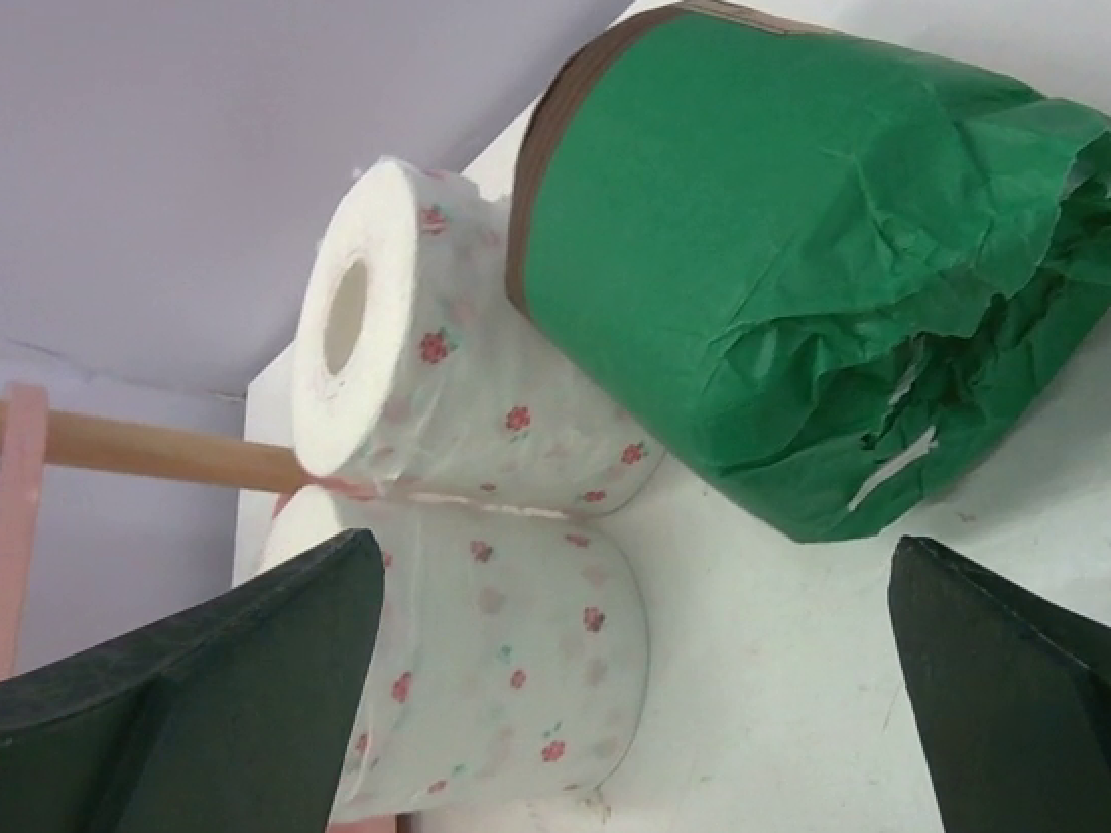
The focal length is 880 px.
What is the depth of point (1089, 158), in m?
0.159
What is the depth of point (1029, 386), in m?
0.217
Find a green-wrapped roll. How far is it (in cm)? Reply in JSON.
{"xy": [833, 226], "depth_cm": 16.3}
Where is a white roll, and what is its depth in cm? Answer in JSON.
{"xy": [442, 404], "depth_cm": 27.8}
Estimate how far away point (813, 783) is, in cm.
26.0
